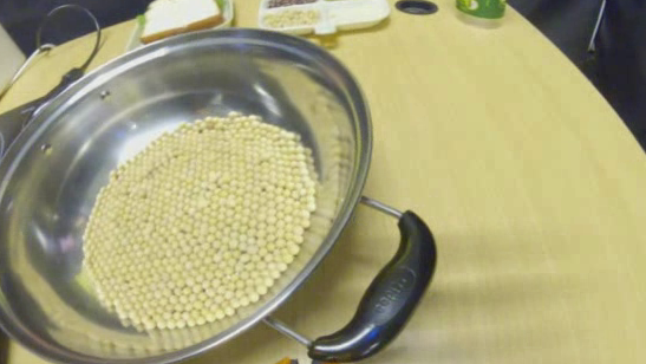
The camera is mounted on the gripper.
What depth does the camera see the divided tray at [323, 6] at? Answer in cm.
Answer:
44.1
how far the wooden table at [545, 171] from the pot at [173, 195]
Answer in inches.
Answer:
11.0
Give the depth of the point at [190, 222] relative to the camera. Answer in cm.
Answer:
24.6
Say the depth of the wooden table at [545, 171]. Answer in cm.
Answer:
25.3
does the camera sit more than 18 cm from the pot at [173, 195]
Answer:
yes
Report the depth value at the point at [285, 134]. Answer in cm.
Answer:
28.1
